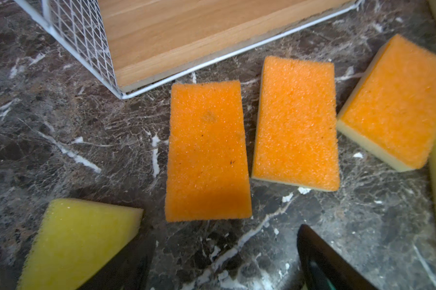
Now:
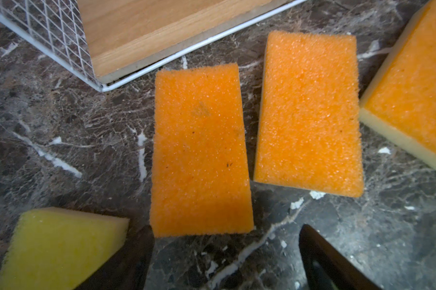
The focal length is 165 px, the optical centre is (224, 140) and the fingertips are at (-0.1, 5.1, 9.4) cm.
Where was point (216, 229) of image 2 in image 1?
[221, 215]
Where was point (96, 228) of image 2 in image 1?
[118, 213]
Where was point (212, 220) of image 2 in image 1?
[217, 207]
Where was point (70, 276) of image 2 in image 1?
[94, 255]
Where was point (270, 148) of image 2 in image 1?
[266, 149]
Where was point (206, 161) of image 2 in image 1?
[213, 159]
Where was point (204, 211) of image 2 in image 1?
[210, 200]
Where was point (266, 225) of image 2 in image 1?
[262, 215]
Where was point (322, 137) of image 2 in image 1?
[307, 142]
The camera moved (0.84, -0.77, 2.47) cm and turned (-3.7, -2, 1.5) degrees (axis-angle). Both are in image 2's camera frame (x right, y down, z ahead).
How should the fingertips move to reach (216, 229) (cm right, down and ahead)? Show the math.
Match in image 1: (221, 215)
Lens distortion: small
With the camera's turn undone = (221, 215) rotated by (3.7, 2, -1.5) degrees = (229, 202)
Parallax in y = 202 − 229 = -27 px
Pixels from centre = 202 − 140 = 62 px
Depth = (focal length × move down − pixels from centre × move ahead) ÷ parallax = (165 × (-0.77) − 62 × 2.47) ÷ (-27) = (-127.05 − 153.14) ÷ (-27) = -280.19 ÷ (-27) = 10.4 cm
Right of the camera ≈ -0.5 cm
Down from the camera ≈ 5.3 cm
From the fingertips = (right, down, depth) − fingertips = (-0.5, 5.3, 10.4) − (-0.1, 5.1, 9.4) = (-0.4, 0.2, 1.0) cm
If I closed now, would that point be between the fingertips? maybe
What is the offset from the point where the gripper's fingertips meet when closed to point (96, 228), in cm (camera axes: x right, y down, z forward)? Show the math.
Match in image 1: (118, 213)
Lens distortion: small
With the camera's turn undone = (118, 213) rotated by (3.7, 2, -1.5) degrees = (130, 202)
Parallax in x = 130 − 96 = 34 px
Pixels from centre = 130 − 224 = -94 px
Depth = (focal length × move right − pixels from centre × move ahead) ÷ parallax = (165 × 0.84 − (-94) × 2.47) ÷ 34 = (138.6 − (-232.18)) ÷ 34 = 370.78 ÷ 34 = 10.9 cm
Right of the camera ≈ -8.5 cm
Down from the camera ≈ 5.5 cm
From the fingertips = (right, down, depth) − fingertips = (-8.5, 5.5, 10.9) − (-0.1, 5.1, 9.4) = (-8.4, 0.4, 1.5) cm
If I closed now, would that point be between the fingertips? no
